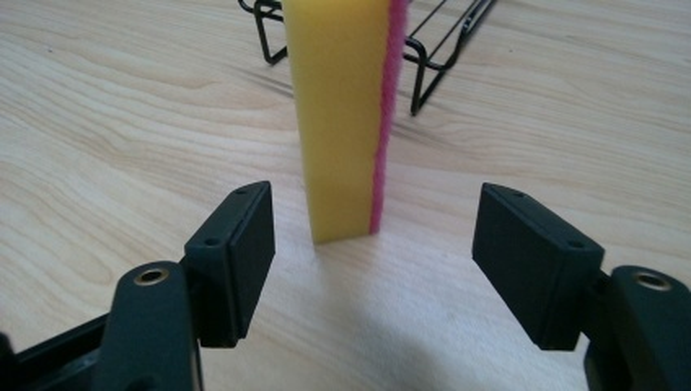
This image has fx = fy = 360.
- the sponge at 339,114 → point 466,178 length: 0.101 m
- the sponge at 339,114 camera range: 0.104 m
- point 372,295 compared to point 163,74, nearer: point 372,295
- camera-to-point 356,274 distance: 0.149 m
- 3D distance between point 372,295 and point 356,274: 0.011 m
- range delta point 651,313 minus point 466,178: -0.126 m
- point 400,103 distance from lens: 0.217 m
